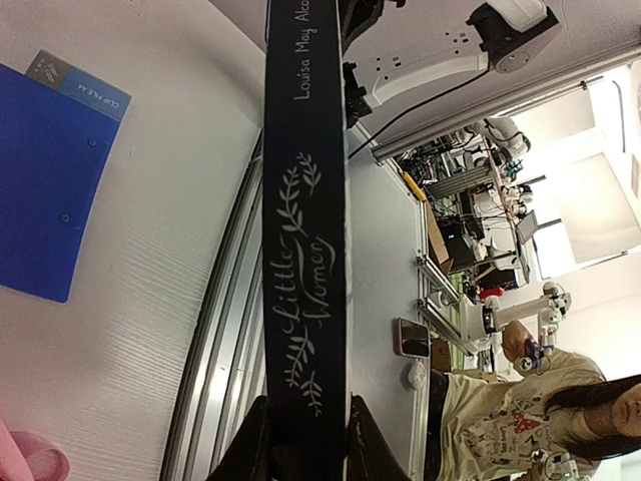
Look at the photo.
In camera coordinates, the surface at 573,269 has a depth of 340.9 cm.
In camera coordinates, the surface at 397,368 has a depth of 62.5 cm.
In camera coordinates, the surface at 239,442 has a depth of 6.6 cm.
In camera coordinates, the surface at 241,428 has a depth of 7.2 cm.
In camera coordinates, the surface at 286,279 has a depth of 8.0 cm.
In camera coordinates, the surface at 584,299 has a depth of 312.4 cm.
